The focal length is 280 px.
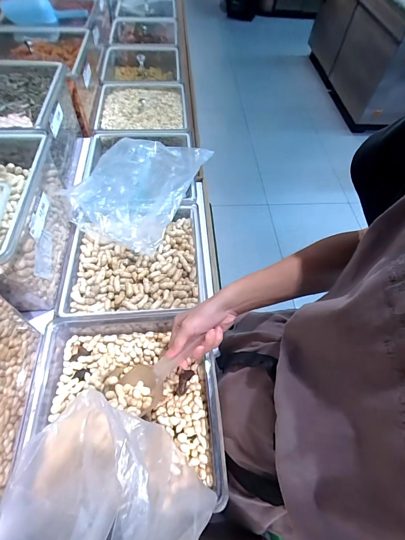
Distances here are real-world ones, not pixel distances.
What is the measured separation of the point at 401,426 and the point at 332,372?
73mm

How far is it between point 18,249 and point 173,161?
0.47 meters

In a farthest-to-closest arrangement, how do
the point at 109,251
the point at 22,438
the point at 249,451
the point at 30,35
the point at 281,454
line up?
1. the point at 30,35
2. the point at 109,251
3. the point at 22,438
4. the point at 249,451
5. the point at 281,454

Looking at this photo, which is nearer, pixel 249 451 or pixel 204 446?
pixel 249 451

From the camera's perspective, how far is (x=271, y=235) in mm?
2135

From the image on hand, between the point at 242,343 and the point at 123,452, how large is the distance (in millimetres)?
265

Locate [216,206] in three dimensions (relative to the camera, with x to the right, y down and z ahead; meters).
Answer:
(0.099, -0.463, 2.005)

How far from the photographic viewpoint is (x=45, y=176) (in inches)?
21.70

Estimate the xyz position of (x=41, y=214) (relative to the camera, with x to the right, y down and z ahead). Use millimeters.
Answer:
(-290, -100, 497)

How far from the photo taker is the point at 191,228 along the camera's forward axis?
0.71 metres

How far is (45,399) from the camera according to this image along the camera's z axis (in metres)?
0.48

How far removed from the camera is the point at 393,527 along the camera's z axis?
164 millimetres

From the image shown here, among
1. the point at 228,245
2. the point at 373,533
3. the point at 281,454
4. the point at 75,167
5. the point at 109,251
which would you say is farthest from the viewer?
the point at 228,245

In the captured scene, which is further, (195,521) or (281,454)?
(195,521)

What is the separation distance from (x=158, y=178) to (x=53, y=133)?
25.5 centimetres

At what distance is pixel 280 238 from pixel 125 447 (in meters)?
2.06

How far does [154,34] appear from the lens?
1.32 meters

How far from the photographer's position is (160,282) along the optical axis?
60.9 cm

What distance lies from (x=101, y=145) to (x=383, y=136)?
799 millimetres

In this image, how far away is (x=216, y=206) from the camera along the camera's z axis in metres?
2.00

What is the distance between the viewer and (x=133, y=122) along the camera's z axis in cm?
90.3

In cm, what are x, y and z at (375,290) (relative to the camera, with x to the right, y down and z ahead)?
(13.5, 1.6, 21.6)
